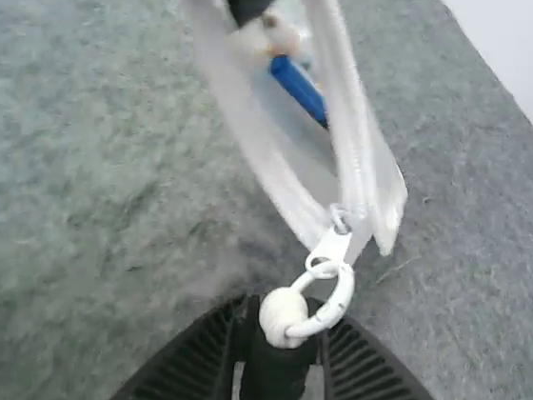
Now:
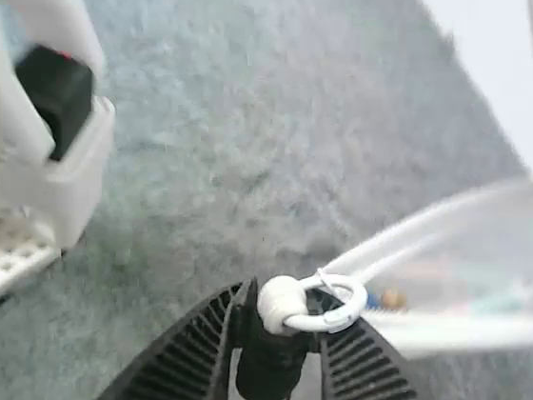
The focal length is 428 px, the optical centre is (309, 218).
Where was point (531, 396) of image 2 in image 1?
[530, 399]
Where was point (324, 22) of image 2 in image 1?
out of view
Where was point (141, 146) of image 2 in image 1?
out of view
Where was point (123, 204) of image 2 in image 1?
out of view
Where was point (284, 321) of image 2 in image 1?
moved
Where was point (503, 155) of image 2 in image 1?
[477, 74]
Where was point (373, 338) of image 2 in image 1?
on the gripper
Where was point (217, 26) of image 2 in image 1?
out of view
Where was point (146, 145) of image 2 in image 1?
out of view
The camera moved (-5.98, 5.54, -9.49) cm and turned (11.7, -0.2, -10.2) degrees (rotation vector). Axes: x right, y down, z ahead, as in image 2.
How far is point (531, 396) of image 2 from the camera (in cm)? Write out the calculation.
Same point in image 1: (530, 399)
Lens distortion: small
Without the rotation = (530, 399) rotated by (-11.7, 0.2, 10.2) degrees = (512, 557)
Parallax in y = 557 - 396 = 161 px
Pixels from centre = 557 - 218 = 339 px
Depth = (focal length × move down - pixels from centre × move ahead) / parallax = (428 × 5.54 - 339 × (-9.49)) / 161 = (2371.12 - (-3217.11)) / 161 = 5588.23 / 161 = 34.7 cm
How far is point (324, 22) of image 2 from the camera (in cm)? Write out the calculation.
Same point in image 1: out of view, so can't triangulate
Estimated depth ≈ 51.7 cm
